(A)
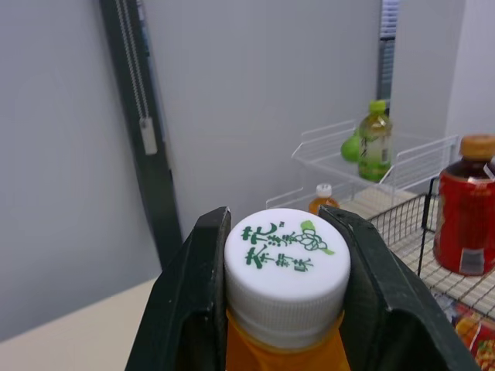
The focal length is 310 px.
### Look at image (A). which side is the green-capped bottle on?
right

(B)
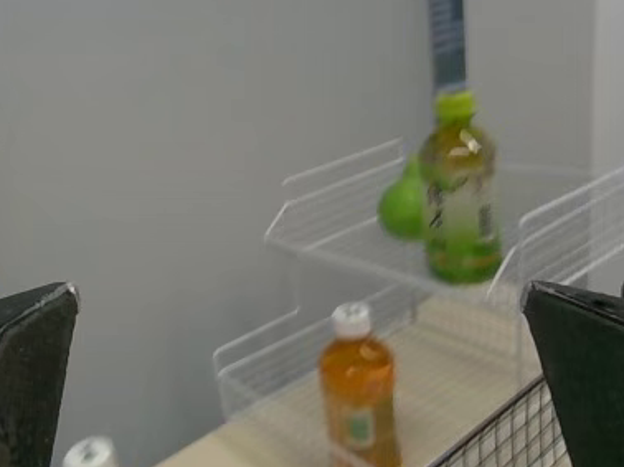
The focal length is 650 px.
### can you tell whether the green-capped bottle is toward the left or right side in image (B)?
right

